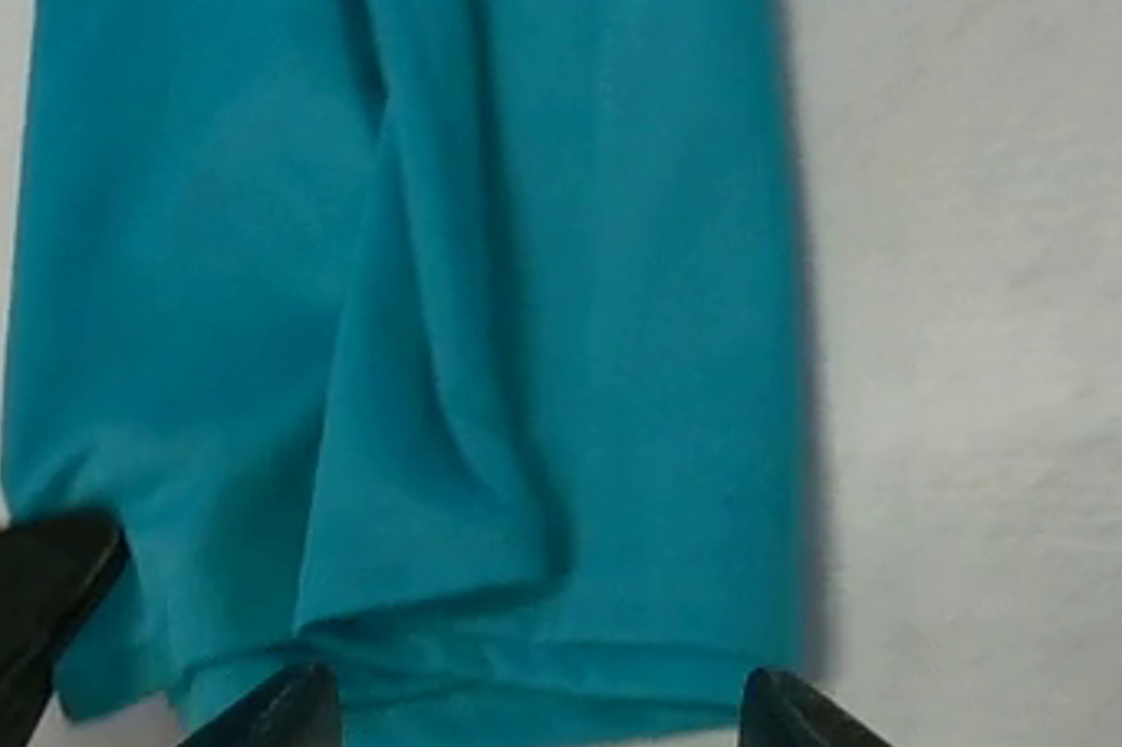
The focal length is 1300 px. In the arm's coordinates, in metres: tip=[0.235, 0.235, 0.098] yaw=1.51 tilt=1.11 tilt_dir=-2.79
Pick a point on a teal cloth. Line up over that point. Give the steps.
Teal cloth: at (409, 307)
Spot straight below the gripper: (872, 667)
Gap right in the picture ≈ -0.084 m
Gap up in the picture ≈ 0.071 m
Picture right, in the arm's axes = (cos(yaw), sin(yaw)) = (cos(1.51), sin(1.51)) = (0.061, 0.998)
Picture up, in the arm's axes = (-sin(yaw), cos(yaw)) = (-0.998, 0.061)
Move = gap right × picture right + gap up × picture up = -0.084 × (0.061, 0.998) + 0.071 × (-0.998, 0.061) = (-0.076, -0.080) m
New position = tip + move = (0.235, 0.235) + (-0.076, -0.080) = (0.159, 0.155) m
Distance to move = √((-0.076)² + (-0.080)²) = 0.110 m
Already lined up (within 0.02 m)? 0.110 ≥ 0.02, so no
